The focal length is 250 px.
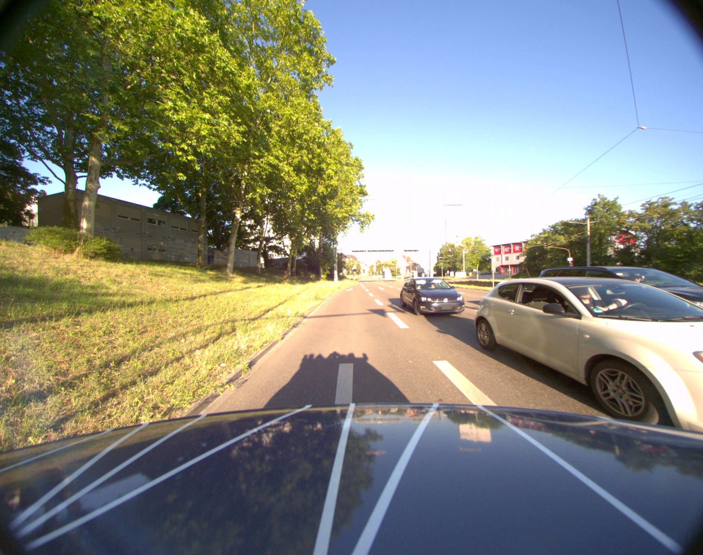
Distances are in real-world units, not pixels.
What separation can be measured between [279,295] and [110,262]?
8.29 metres

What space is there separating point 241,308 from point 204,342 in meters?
4.68

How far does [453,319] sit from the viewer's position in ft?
30.0

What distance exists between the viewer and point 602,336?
106 inches

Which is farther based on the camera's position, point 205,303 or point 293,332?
point 205,303

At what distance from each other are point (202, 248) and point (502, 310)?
29.5 m

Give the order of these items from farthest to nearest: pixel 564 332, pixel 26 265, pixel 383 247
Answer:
pixel 383 247 → pixel 26 265 → pixel 564 332

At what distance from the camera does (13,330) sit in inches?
175

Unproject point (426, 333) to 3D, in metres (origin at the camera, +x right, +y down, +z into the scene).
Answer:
(2.10, 1.52, 7.06)

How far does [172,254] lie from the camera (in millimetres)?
27851

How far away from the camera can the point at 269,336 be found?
22.1 feet

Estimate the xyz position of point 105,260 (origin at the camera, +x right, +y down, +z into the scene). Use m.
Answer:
(-11.20, -0.92, 11.20)

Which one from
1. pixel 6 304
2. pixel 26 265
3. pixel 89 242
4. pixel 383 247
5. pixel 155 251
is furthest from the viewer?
pixel 383 247

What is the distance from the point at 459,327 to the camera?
777 centimetres

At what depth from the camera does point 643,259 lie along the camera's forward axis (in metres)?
39.7

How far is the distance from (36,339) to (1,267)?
17.5ft

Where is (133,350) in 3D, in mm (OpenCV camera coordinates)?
(-4251, 1362, 4775)

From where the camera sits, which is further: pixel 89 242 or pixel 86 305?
pixel 89 242

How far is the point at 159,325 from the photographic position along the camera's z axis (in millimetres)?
6504

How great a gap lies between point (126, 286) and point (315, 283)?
2560 cm

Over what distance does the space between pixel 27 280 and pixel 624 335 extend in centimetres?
1245

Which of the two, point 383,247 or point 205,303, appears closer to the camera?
point 205,303

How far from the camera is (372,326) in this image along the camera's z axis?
8.17 meters
